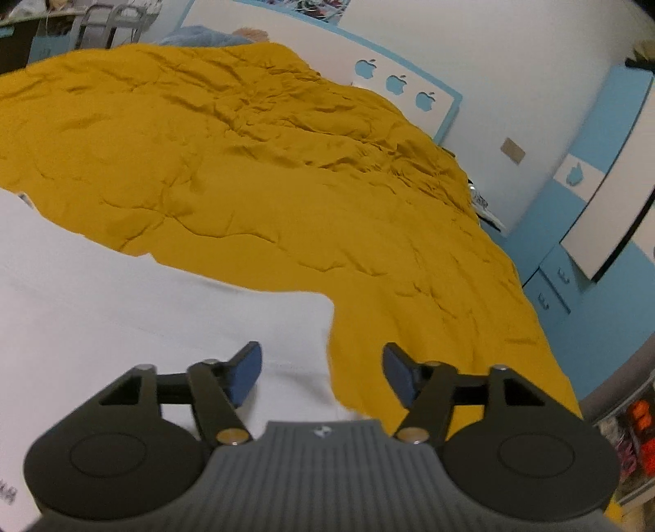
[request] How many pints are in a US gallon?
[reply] 8 pints
[request] I want to know how far the flat white garment located at (122, 310) is from the camera. (Unit: centimetres) Number only.
[reply] 14.8
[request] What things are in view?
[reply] Bed, yellow cover, white cloth, headboard, blue-and-white cabinet, gripper
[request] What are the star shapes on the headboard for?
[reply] The shapes on the headboard are apples, not stars, and they look decorative.
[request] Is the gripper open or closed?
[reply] The gripper is open, with its two fingers spread apart.
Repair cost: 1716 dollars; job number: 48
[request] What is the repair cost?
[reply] 1716 dollars
